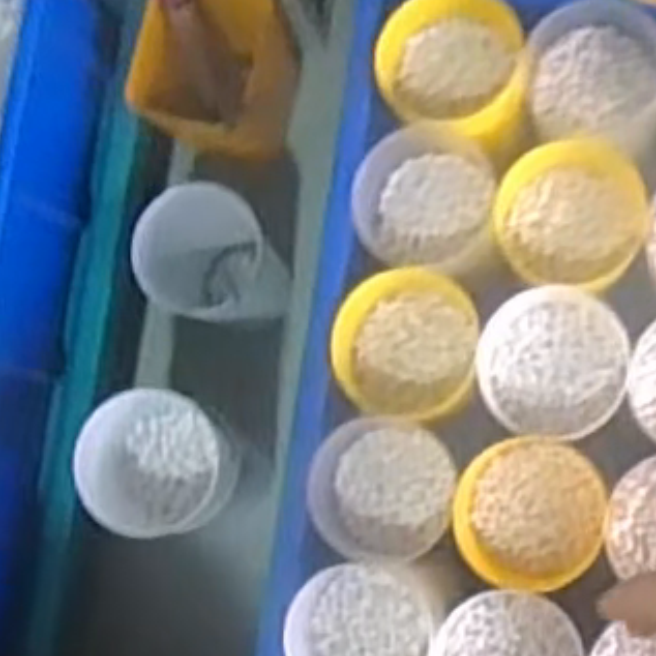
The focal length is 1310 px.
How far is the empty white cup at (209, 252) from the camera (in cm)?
68.5
